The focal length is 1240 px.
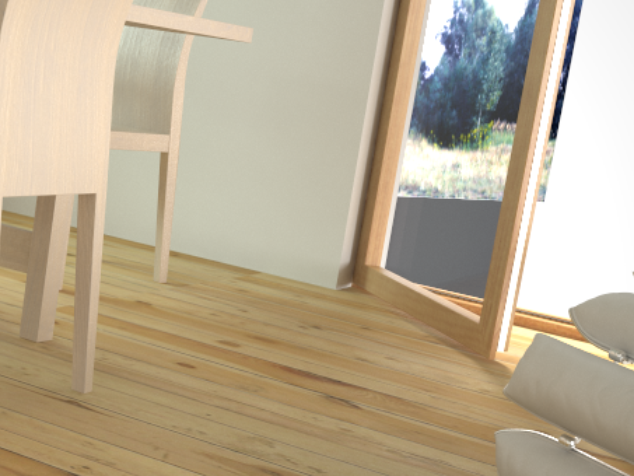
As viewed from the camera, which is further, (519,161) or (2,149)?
(519,161)

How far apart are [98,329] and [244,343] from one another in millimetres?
362

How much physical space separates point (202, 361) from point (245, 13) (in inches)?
66.3

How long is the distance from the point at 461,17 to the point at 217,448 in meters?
1.87

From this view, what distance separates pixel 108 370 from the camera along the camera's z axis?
2562mm

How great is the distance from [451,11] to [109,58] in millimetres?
1630

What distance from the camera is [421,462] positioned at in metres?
2.31

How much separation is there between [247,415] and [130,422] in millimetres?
269

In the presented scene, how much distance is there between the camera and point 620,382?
1.91m

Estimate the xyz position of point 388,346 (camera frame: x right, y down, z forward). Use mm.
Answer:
(185, 285, 3286)

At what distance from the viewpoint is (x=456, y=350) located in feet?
11.1

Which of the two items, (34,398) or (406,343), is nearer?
(34,398)

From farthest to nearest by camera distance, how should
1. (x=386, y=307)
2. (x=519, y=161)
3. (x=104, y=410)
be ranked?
1. (x=386, y=307)
2. (x=519, y=161)
3. (x=104, y=410)

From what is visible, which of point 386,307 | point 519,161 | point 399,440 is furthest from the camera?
point 386,307

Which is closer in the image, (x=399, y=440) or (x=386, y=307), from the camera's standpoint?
(x=399, y=440)

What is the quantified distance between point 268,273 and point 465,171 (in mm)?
884

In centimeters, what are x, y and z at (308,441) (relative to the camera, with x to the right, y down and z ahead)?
(-2, 38, 231)

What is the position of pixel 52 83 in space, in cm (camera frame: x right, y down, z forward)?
(-47, -27, 215)

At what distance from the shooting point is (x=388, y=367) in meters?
3.04

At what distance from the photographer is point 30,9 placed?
2.05 meters

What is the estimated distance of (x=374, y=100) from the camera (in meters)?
4.00

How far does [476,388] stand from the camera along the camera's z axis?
2.98 metres

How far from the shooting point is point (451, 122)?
3.63 metres
